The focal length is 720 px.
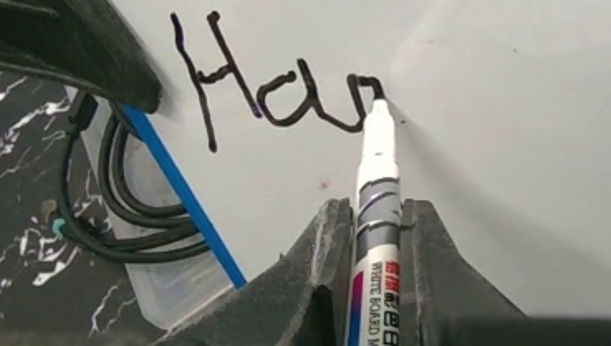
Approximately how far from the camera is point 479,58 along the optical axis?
173 millimetres

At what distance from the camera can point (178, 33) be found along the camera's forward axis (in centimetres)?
20.1

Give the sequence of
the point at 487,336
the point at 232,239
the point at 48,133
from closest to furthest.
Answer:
1. the point at 487,336
2. the point at 232,239
3. the point at 48,133

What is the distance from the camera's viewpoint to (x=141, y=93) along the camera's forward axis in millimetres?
213

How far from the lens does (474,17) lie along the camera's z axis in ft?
0.55

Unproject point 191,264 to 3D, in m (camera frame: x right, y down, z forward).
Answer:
(-0.053, 0.043, 0.361)

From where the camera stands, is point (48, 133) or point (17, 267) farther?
point (48, 133)

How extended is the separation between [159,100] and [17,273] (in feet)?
0.96

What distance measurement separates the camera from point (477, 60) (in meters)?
0.17

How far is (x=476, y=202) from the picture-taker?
0.21 metres

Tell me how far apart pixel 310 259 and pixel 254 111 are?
0.11m

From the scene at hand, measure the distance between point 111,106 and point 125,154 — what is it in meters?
0.03

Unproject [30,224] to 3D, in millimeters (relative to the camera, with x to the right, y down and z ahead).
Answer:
(-170, 31, 485)

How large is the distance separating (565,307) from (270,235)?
99mm

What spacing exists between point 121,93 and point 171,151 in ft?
0.09

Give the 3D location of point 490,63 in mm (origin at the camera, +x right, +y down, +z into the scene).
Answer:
(46, -27, 173)

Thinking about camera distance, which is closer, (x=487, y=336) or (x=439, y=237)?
(x=487, y=336)

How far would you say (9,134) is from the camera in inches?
21.02

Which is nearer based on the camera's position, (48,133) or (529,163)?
(529,163)

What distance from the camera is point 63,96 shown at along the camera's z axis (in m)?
0.53

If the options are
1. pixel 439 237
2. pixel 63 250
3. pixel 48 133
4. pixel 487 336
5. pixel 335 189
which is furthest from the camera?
pixel 48 133

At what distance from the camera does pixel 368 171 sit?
0.16 metres
